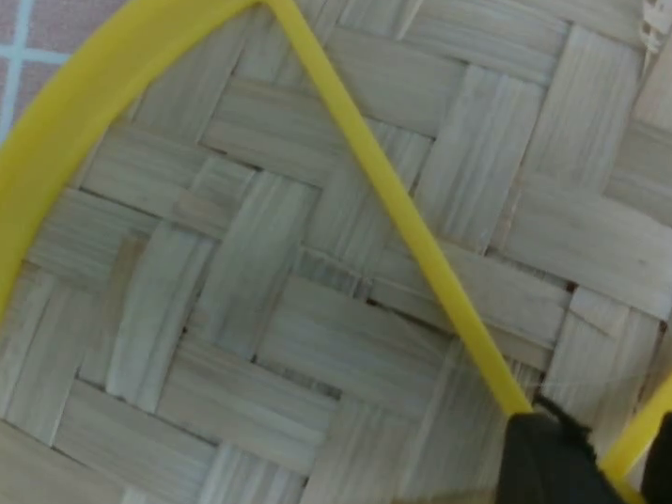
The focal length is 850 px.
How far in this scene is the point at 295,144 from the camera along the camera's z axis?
0.148 metres

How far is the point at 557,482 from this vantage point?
9.8cm

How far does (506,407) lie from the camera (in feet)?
0.439

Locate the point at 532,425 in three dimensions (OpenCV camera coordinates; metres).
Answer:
(0.025, 0.022, 0.111)

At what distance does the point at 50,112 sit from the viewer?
148 mm

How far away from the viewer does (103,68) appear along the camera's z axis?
150 mm

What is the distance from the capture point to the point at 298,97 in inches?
5.90

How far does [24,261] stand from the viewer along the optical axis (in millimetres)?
146

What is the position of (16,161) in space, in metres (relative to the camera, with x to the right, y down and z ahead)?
(-0.056, -0.016, 0.146)

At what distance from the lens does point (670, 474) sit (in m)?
0.110

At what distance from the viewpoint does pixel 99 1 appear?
18.9 centimetres
